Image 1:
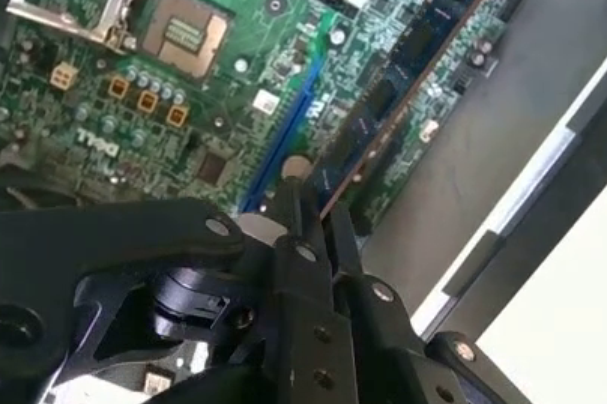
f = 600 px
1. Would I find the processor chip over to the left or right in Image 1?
left
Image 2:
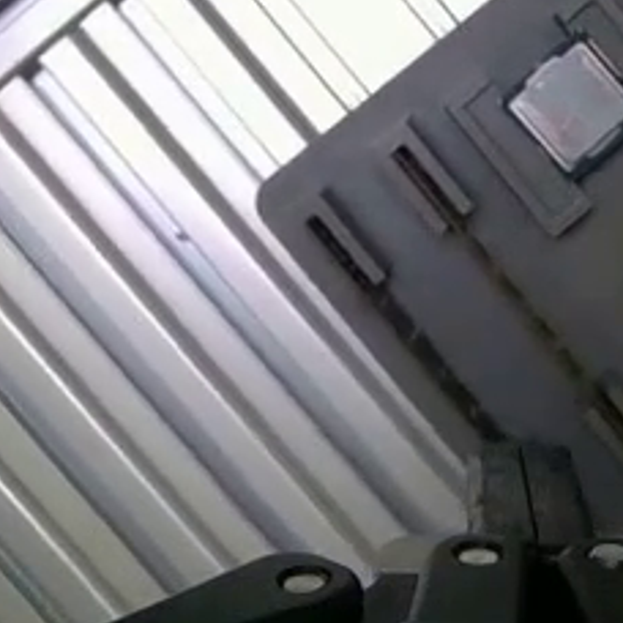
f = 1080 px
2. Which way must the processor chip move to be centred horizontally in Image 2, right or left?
left
